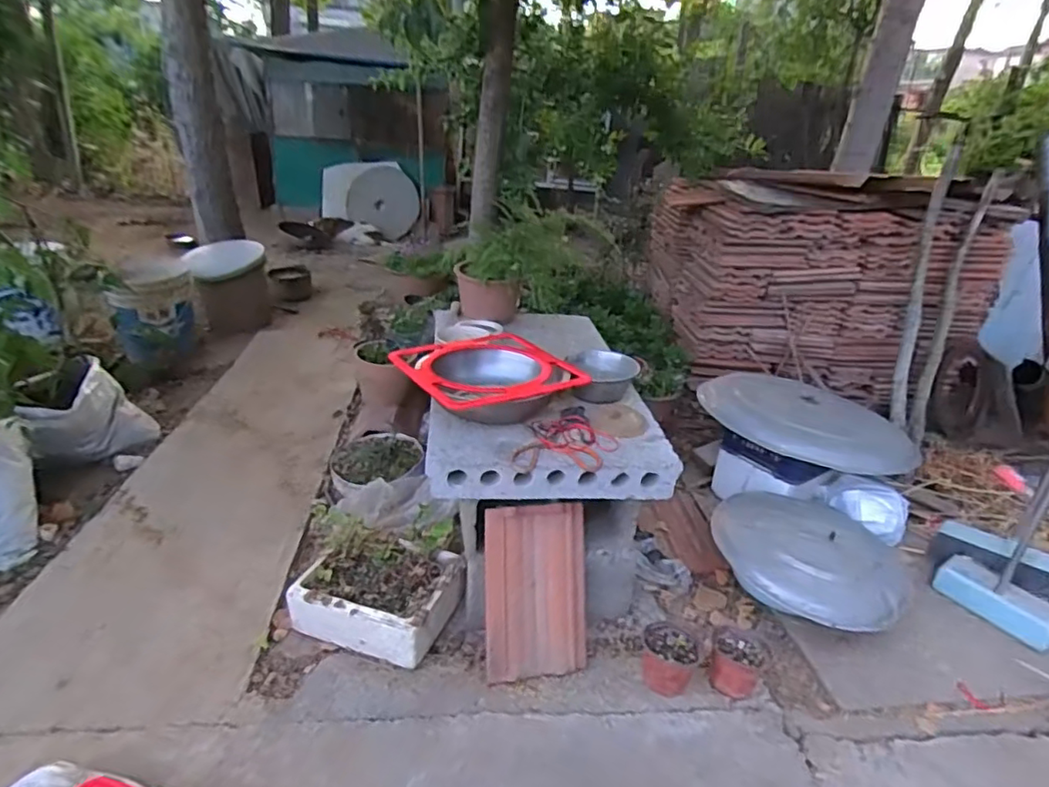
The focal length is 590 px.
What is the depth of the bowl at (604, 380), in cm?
135.6
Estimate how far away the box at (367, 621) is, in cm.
127.1
